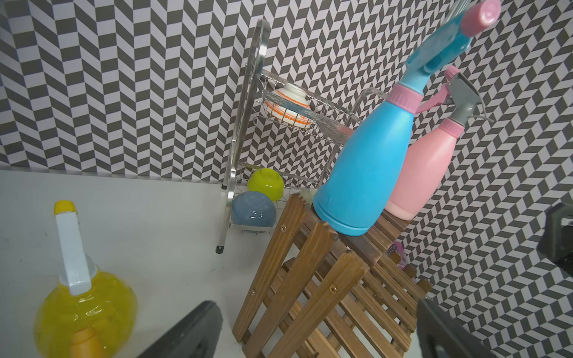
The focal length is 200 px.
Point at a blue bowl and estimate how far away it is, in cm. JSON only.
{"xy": [253, 211], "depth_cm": 46.9}
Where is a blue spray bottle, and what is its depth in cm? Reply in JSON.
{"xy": [351, 199], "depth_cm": 21.0}
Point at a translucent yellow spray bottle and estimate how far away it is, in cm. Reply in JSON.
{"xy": [84, 322], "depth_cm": 22.0}
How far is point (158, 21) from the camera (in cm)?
38.5
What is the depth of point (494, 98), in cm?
56.5
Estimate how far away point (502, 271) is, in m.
0.554
